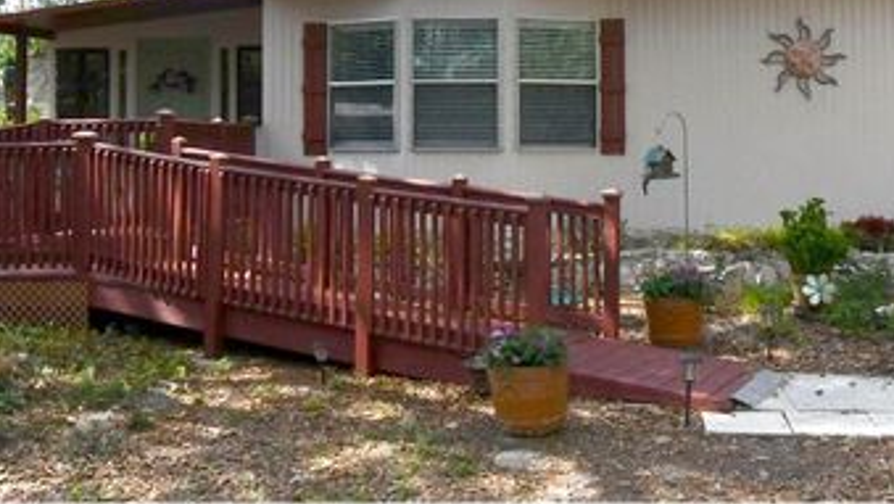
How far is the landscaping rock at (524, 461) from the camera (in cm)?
570.7
